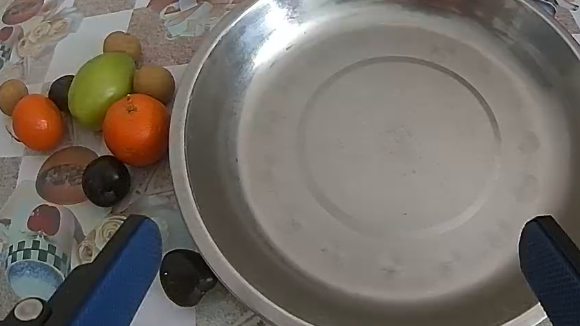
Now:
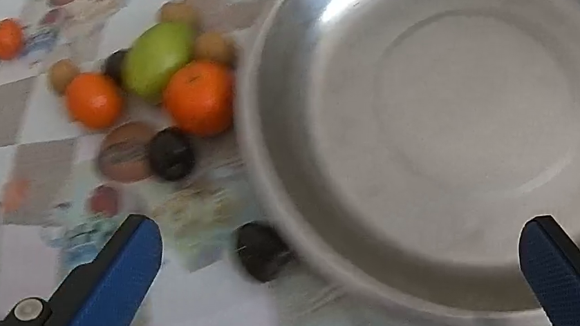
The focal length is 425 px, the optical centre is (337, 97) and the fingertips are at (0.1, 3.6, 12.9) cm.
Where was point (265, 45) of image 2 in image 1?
[198, 83]
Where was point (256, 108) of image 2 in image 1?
[186, 142]
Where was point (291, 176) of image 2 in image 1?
[214, 209]
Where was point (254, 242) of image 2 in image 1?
[180, 269]
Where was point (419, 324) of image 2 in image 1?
out of view
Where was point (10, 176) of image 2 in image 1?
out of view
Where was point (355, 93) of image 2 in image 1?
[281, 133]
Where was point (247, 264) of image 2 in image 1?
[172, 289]
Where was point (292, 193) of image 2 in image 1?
[214, 225]
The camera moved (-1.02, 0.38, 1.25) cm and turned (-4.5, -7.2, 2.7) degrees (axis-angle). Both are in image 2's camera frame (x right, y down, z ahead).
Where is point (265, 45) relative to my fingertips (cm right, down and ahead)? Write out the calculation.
In image 1: (198, 83)
Lens distortion: too large to triangulate
Estimated depth: about 21.1 cm
Right of the camera = (x - centre x) * depth / focal length = (265 - 337) * 21.1 / 425 = -3.6 cm
Down from the camera = (y - centre y) * depth / focal length = (45 - 97) * 21.1 / 425 = -2.6 cm
Offset = (right, down, depth) - fingertips = (-3.6, -2.6, 21.1) - (0.1, 3.6, 12.9) = (-3.7, -6.2, 8.2) cm
If I closed now, would that point be between the fingertips? no
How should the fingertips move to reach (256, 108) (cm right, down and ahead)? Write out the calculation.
In image 1: (186, 142)
Lens distortion: too large to triangulate
Estimated depth: about 19.2 cm
Right of the camera = (x - centre x) * depth / focal length = (256 - 337) * 19.2 / 425 = -3.7 cm
Down from the camera = (y - centre y) * depth / focal length = (108 - 97) * 19.2 / 425 = 0.5 cm
Offset = (right, down, depth) - fingertips = (-3.7, 0.5, 19.2) - (0.1, 3.6, 12.9) = (-3.8, -3.1, 6.3) cm
If I closed now, would that point be between the fingertips? no
